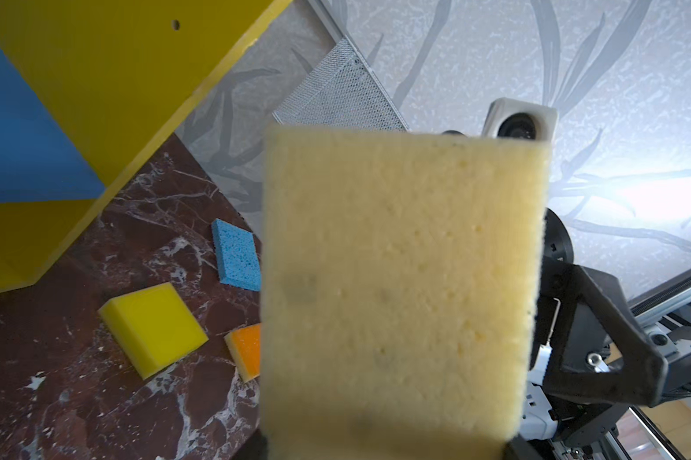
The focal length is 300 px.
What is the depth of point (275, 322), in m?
0.075
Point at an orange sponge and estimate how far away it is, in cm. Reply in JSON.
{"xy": [243, 339], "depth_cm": 43.5}
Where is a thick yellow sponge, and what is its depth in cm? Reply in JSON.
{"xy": [153, 325], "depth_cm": 33.2}
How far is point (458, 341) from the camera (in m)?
0.072
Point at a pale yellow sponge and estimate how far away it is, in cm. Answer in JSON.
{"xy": [402, 244], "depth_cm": 7.1}
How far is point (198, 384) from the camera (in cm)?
36.5
